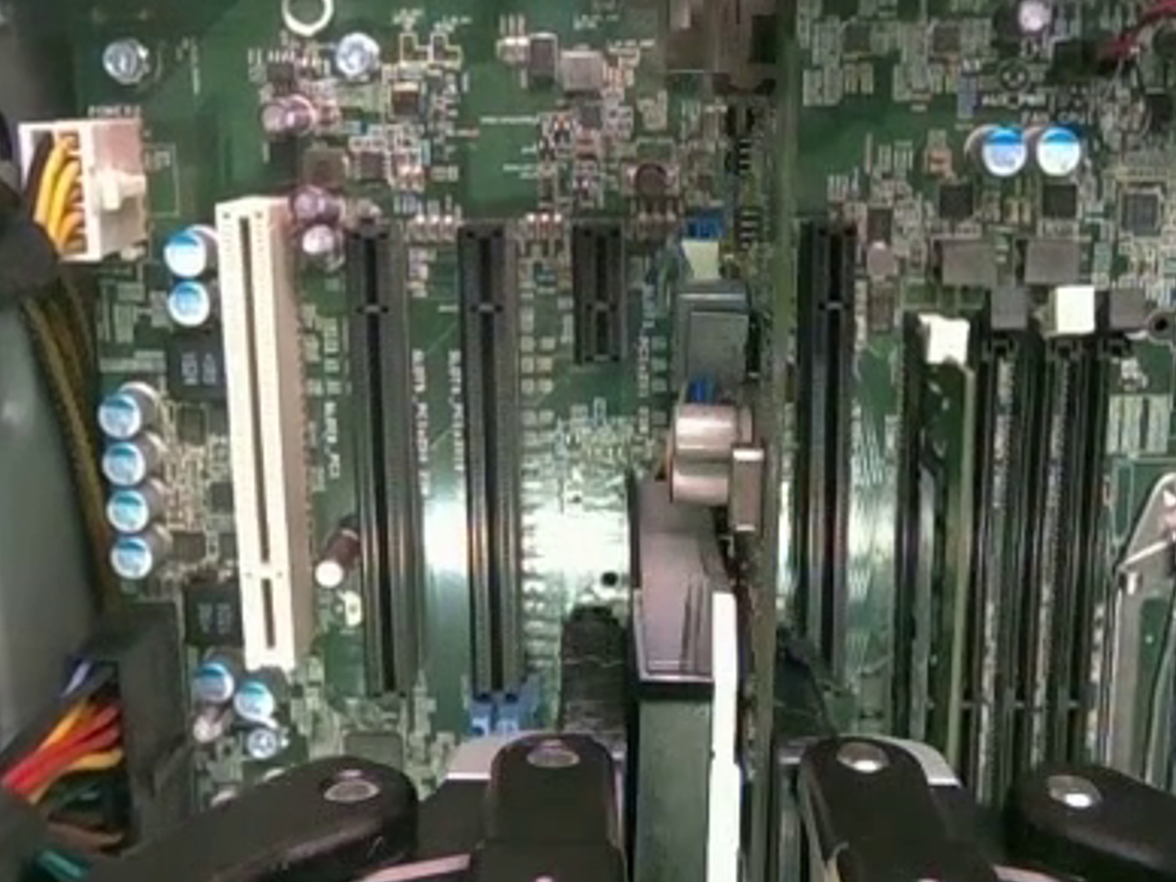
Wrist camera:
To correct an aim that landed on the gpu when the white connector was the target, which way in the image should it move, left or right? Left.
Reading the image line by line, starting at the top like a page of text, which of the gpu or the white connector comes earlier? The white connector.
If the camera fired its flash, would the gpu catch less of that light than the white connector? No.
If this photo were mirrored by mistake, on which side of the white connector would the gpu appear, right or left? Left.
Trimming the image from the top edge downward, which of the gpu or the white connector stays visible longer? The gpu.
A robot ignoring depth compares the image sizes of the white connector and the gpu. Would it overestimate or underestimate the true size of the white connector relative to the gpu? Underestimate.
